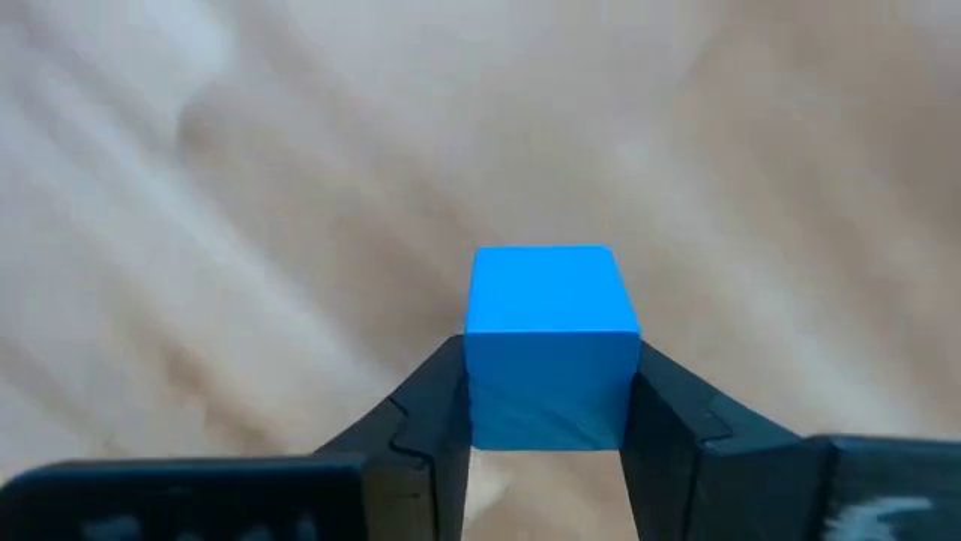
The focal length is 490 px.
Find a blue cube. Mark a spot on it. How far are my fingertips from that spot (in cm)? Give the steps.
Where the fingertips would meet: at (536, 355), depth ≈ 10.9 cm
Blue cube: at (551, 332), depth ≈ 8.2 cm
Ahead = object depth - fingertip depth = 8.2 - 10.9 = -2.7 cm
Right of the fingertips ≈ 0.0 cm
Down from the fingertips ≈ -0.8 cm
Straight-line distance = √(ahead² + right² + down²) = √((-2.7)² + 0.0² + (-0.8)²) = 2.8 cm
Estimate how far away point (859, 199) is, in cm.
12.6
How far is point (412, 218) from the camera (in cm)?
13.7
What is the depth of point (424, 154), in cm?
13.2
